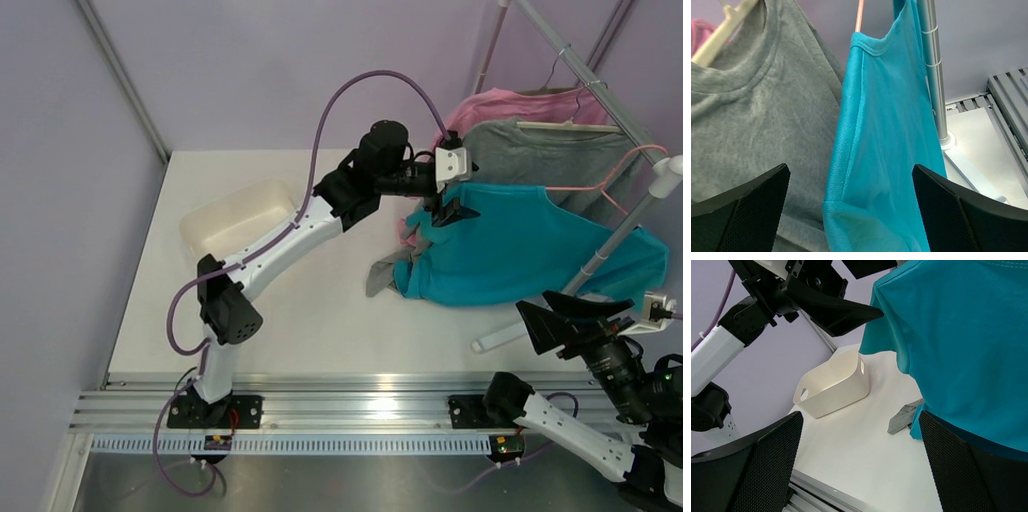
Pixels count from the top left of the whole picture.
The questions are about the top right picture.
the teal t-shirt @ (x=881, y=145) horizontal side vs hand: Right
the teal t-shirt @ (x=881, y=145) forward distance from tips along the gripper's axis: 4.7 cm
